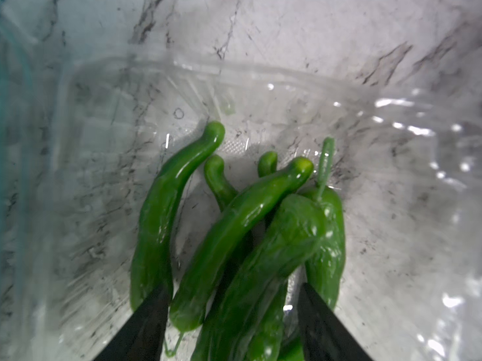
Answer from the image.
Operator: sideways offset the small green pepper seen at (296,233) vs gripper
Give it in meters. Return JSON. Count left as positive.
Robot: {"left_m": -0.026}
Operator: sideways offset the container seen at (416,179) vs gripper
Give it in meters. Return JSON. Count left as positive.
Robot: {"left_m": -0.092}
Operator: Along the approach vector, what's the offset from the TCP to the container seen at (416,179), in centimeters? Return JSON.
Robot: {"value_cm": 3.1}
